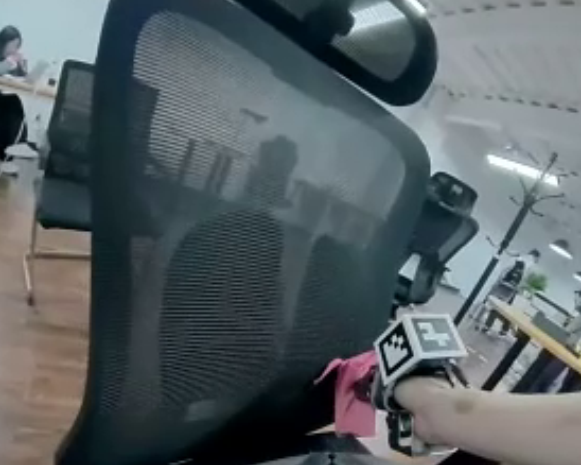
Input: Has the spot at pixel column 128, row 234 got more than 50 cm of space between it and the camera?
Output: Nope
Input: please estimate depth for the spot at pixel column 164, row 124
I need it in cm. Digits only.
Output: 28.9
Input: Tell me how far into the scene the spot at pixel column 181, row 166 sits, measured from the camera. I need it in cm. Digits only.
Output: 30.1
